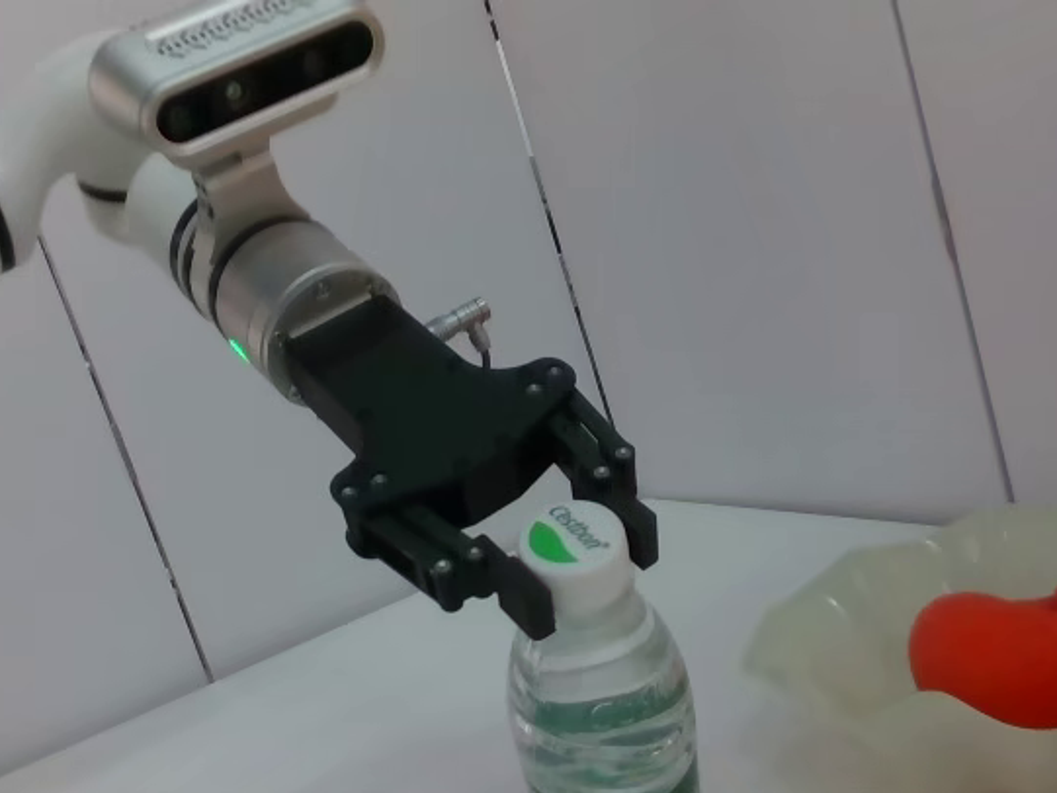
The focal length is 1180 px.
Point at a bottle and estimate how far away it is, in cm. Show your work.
Pixel: (600, 702)
Opposite edges: (515, 732), (690, 702)
Span in the image = sqrt((690 - 515)^2 + (732 - 702)^2) = 178 px
True span ≈ 5.9 cm
Distance = focal length * true span / span in the image = 1180 * 5.9 / 178 = 39.1 cm
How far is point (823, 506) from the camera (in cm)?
86.3
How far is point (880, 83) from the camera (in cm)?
68.8
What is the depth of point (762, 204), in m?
0.804
